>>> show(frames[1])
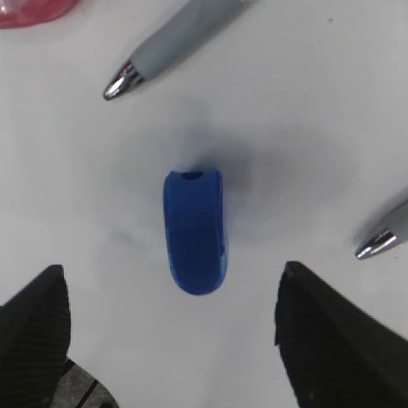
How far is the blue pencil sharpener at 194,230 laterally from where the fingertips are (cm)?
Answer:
0.8 centimetres right
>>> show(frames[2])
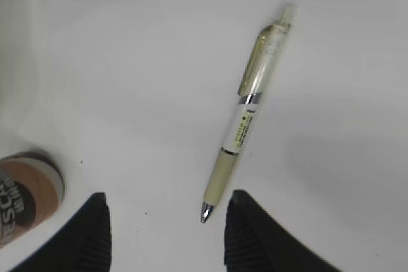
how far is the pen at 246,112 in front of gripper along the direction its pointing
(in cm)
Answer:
10.8 centimetres
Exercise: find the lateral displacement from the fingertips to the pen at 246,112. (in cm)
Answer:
5.1 centimetres right
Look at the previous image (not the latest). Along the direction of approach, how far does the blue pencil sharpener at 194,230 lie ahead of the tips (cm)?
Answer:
1.6 centimetres
